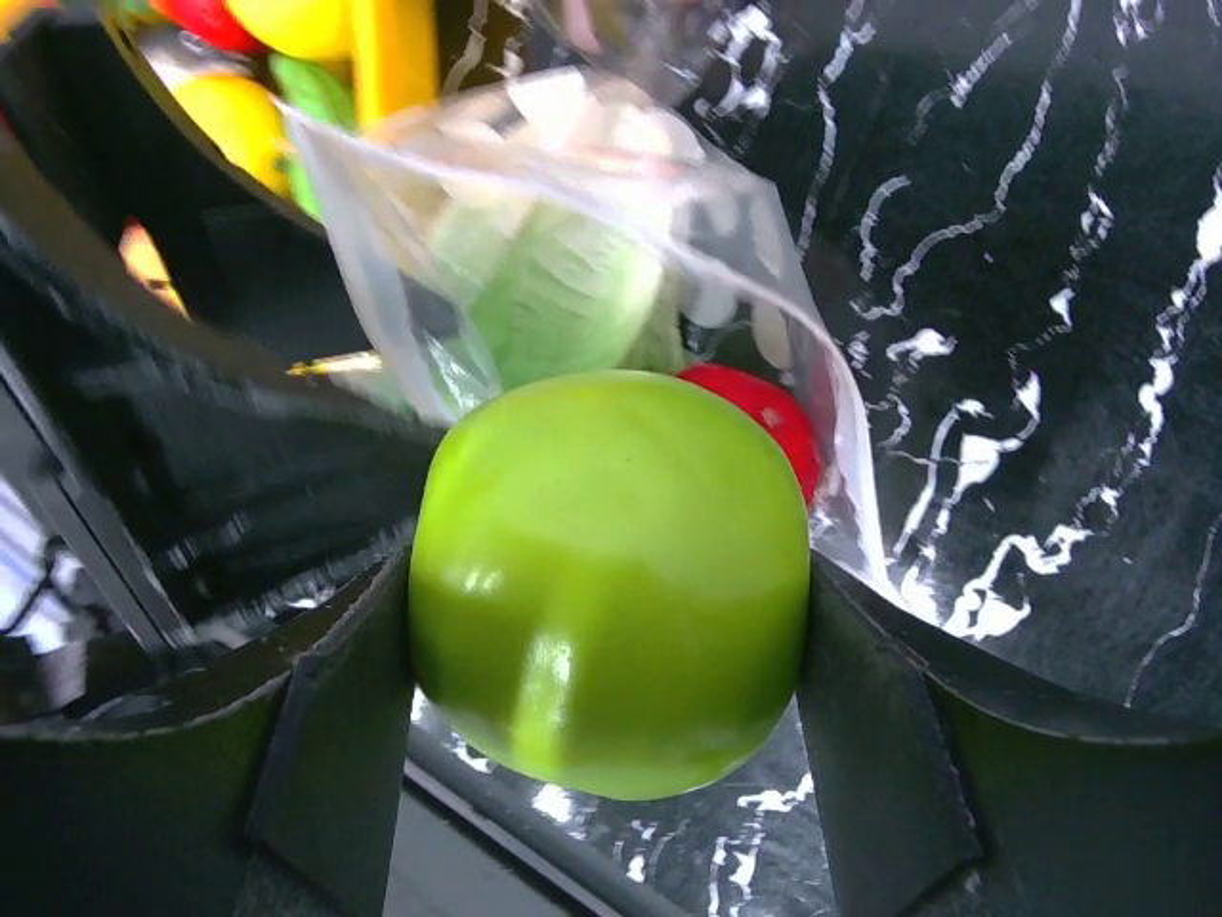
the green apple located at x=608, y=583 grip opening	0.06 m
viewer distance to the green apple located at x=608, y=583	0.11 m
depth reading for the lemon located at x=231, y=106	0.37 m
